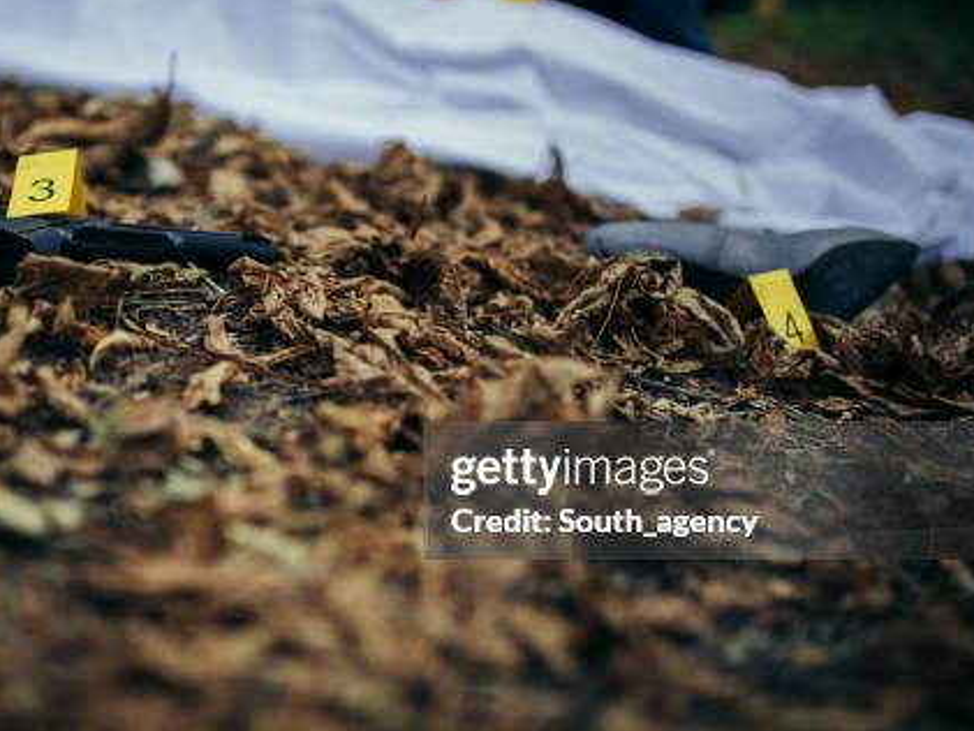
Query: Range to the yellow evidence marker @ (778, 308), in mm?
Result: It's roughly 953 millimeters from the lens.
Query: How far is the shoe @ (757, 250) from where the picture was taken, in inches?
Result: Roughly 39.6 inches.
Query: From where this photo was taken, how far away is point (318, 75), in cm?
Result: Point (318, 75) sits about 136.9 centimeters away.
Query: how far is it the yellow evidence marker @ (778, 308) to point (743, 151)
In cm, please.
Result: Roughly 41.6 centimeters in a straight line.
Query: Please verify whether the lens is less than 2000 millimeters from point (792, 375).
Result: Yes.
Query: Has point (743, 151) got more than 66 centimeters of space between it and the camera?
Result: Yes.
